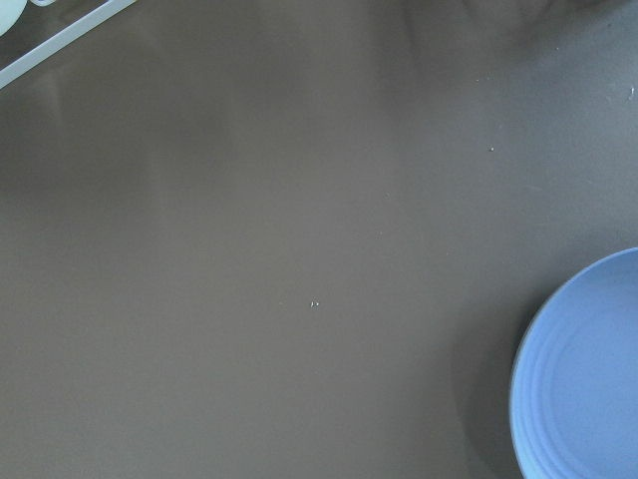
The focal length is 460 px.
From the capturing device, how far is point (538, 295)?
352 millimetres

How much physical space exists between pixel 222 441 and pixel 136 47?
288 mm

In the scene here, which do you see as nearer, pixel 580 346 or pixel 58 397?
pixel 58 397

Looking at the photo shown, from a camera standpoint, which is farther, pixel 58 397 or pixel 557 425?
pixel 557 425

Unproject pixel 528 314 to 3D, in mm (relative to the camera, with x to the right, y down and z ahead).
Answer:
(159, 55, 351)

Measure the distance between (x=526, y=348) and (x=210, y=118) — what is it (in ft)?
0.921

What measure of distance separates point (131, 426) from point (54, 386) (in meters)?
0.060

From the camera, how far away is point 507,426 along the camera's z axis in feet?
1.144

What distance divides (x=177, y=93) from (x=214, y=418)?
23.4cm

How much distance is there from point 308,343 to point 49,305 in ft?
0.602

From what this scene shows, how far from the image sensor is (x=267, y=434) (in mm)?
334

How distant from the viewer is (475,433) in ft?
1.136

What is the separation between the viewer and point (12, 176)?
0.323 meters

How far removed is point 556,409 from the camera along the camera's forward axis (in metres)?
0.348

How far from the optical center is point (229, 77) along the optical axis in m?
0.335

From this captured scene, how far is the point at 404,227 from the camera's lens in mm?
344

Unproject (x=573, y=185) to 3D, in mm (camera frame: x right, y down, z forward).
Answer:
(195, -44, 355)

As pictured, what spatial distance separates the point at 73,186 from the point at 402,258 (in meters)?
0.241

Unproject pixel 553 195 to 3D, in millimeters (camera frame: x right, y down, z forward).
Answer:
(178, -36, 353)

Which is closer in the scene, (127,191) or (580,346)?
(127,191)

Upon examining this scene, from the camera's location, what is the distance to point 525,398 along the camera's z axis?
338 mm
